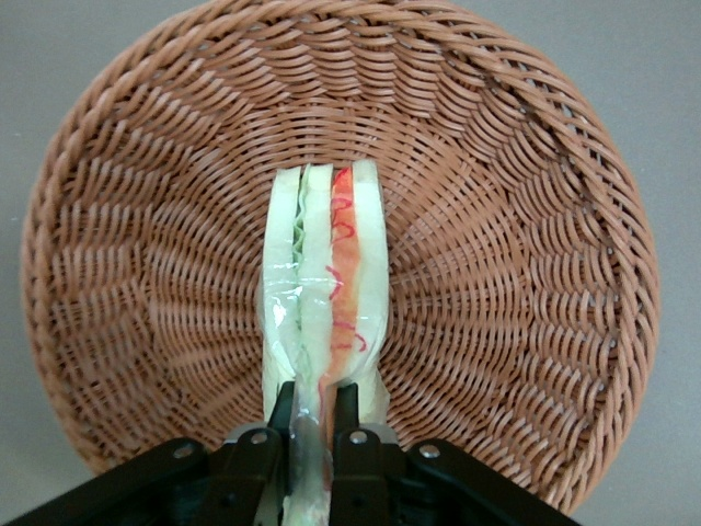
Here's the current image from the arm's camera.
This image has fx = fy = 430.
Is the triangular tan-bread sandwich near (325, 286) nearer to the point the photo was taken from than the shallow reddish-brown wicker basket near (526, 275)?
yep
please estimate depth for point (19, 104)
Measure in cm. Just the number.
24.6
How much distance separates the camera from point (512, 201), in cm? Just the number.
21.6
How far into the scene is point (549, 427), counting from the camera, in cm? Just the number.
21.0
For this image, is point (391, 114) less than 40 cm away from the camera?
yep
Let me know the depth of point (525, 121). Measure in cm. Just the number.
17.7
